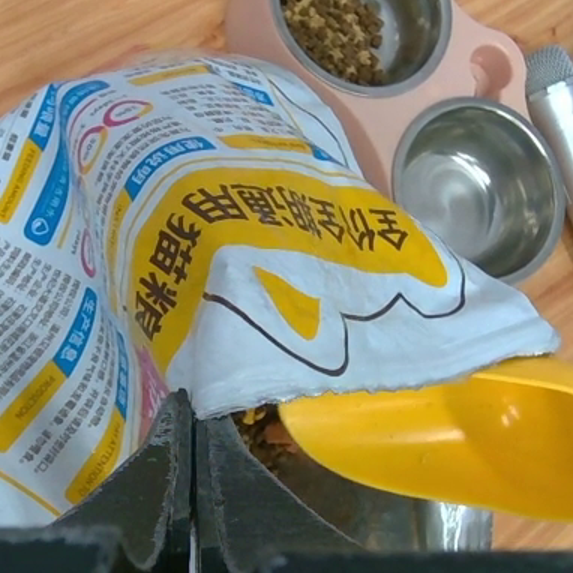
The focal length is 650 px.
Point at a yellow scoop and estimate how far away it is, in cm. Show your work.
Location: (483, 437)
Edges: (546, 519), (563, 362)
Size in pixels = sqrt((563 - 546)^2 + (519 - 362)^2) = 158 px
Real size: about 5.4 cm
Depth = focal length * real size / size in pixels = 650 * 5.4 / 158 = 22.2 cm
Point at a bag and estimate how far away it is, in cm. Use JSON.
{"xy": [153, 248], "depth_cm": 16.9}
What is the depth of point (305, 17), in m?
0.456
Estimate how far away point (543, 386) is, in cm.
20.5
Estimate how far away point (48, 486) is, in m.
0.215
